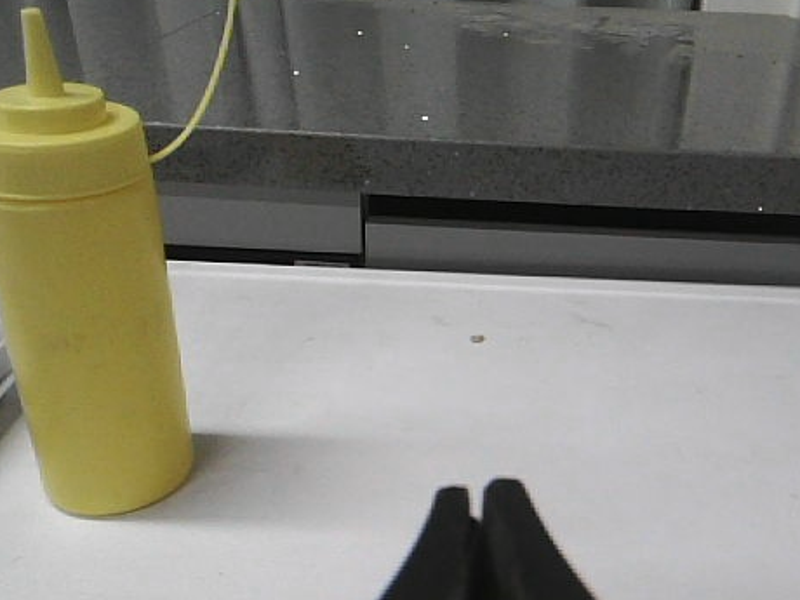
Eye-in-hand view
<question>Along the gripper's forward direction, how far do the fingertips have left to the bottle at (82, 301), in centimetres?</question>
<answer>about 19.5 cm</answer>
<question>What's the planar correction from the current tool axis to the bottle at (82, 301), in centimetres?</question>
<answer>14.8 cm to the left, 3.4 cm down</answer>
